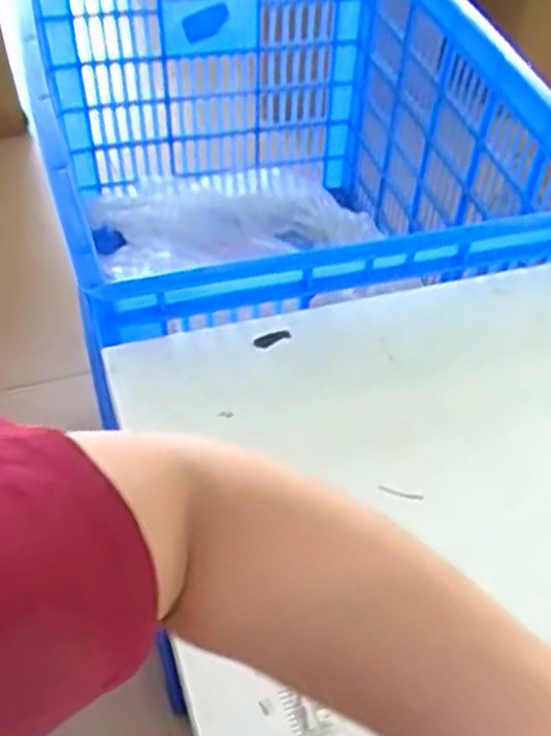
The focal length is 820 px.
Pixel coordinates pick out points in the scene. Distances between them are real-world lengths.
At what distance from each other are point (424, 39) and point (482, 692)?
92.8cm

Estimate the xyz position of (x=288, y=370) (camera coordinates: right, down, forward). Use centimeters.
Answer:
(1.0, 0.2, 63.8)

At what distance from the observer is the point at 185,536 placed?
317 millimetres

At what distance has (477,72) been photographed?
91.7cm

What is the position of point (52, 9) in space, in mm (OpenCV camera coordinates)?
(-279, -448, 1080)

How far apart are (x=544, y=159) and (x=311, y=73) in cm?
52.1

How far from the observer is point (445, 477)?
1.790 ft

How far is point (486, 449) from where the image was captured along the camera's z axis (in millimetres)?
568

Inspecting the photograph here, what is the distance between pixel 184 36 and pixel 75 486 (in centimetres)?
98.6

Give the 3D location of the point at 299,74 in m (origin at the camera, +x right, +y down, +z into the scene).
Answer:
(0.036, -0.422, 1.216)

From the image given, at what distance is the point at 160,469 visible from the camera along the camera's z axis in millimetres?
322

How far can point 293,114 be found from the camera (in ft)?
4.139

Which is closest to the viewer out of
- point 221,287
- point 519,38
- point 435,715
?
point 435,715

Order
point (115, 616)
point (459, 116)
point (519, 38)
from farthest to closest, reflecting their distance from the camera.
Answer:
point (519, 38)
point (459, 116)
point (115, 616)

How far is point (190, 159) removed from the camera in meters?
1.278

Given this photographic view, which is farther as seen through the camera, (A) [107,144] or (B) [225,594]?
(A) [107,144]

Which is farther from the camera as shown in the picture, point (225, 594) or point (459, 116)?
point (459, 116)

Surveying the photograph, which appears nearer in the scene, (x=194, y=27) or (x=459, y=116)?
(x=459, y=116)

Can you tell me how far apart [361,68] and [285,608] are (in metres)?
1.078

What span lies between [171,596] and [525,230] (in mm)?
478

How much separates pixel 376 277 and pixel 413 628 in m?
0.411

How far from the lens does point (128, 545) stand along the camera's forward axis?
0.265 metres

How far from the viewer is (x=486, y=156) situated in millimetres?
929
